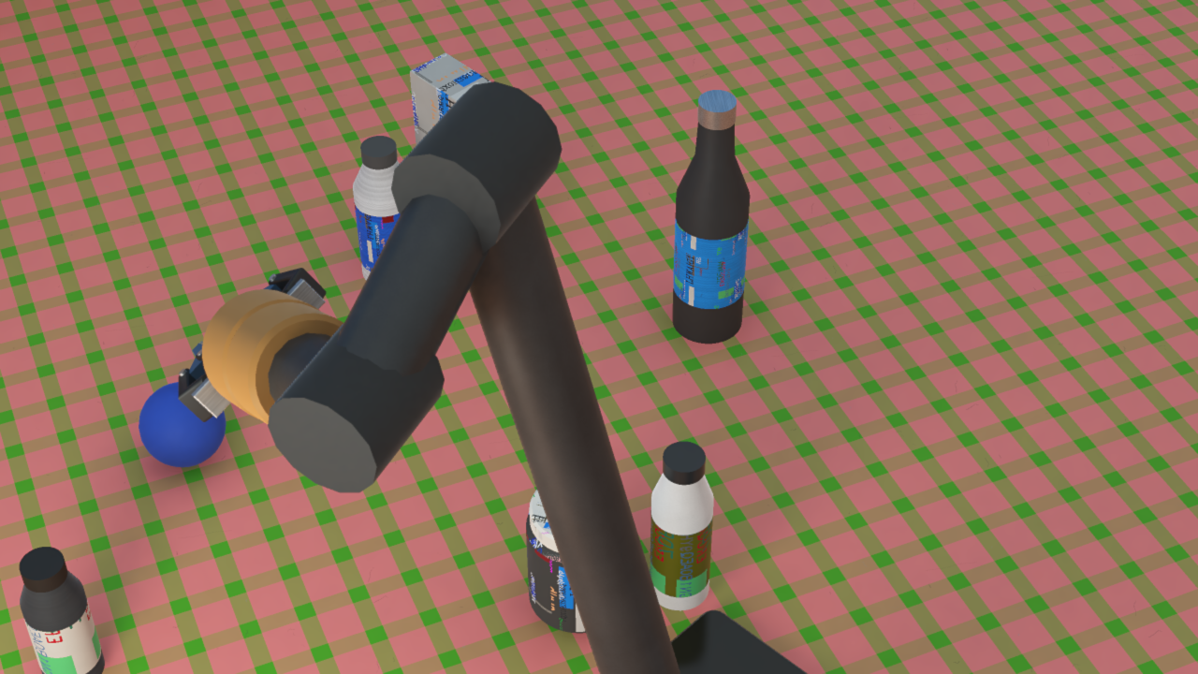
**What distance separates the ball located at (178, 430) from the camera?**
148 cm

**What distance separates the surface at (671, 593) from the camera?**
140 cm

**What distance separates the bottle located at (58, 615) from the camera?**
131 cm

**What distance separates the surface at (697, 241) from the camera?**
155 cm

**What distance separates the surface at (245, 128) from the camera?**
185 cm

